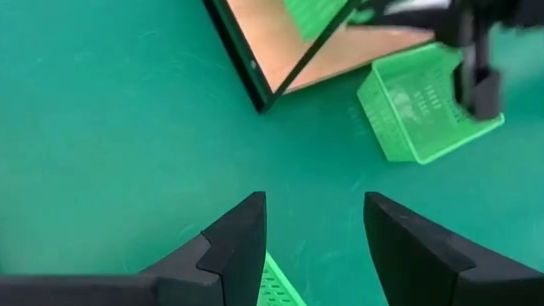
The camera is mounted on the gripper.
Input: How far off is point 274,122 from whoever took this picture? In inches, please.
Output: 13.0
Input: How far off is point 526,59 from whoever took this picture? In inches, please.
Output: 19.6
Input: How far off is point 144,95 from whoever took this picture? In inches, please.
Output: 11.6
